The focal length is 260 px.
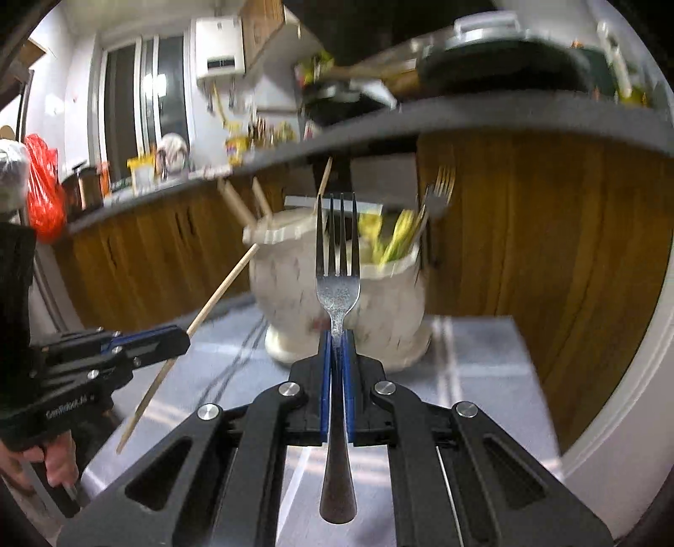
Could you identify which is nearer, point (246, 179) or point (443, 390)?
point (443, 390)

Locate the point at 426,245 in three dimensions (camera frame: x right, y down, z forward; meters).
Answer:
(0.172, -0.056, 0.458)

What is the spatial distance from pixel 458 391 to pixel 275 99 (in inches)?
73.42

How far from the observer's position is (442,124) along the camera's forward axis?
31.3 cm

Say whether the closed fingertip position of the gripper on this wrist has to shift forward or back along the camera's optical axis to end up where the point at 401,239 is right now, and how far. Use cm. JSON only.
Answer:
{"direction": "forward", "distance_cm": 11.2}

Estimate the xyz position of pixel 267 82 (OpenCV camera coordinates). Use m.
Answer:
(-0.455, -1.315, 1.359)

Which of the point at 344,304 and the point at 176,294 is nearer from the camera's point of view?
the point at 344,304

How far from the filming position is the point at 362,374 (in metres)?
0.09

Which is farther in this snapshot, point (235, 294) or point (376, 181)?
point (235, 294)

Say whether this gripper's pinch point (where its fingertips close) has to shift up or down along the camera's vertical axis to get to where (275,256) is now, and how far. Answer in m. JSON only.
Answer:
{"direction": "up", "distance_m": 0.054}

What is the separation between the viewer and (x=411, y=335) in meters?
0.24

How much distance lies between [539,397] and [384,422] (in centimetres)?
22.5

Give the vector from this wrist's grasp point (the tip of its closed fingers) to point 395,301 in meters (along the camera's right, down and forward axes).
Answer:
(0.050, -0.015, 0.084)

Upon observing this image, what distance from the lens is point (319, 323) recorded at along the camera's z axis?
0.24m

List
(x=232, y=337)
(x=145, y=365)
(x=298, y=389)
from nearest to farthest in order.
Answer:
(x=298, y=389) < (x=145, y=365) < (x=232, y=337)

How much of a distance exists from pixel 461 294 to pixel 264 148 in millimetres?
1423

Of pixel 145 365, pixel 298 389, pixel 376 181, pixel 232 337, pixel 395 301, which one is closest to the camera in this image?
pixel 298 389

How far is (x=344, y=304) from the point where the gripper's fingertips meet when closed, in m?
0.02

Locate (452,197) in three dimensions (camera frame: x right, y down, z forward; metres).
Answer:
(0.195, -0.130, 0.384)

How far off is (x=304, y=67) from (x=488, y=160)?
1.45 m

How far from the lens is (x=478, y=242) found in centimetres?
37.0

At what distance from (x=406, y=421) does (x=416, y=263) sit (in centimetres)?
16.8

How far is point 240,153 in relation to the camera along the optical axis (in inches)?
56.19

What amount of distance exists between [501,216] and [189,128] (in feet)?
6.30

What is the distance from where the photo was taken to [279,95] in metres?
1.44

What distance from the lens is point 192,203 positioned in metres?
1.13

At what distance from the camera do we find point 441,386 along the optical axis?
0.737 ft
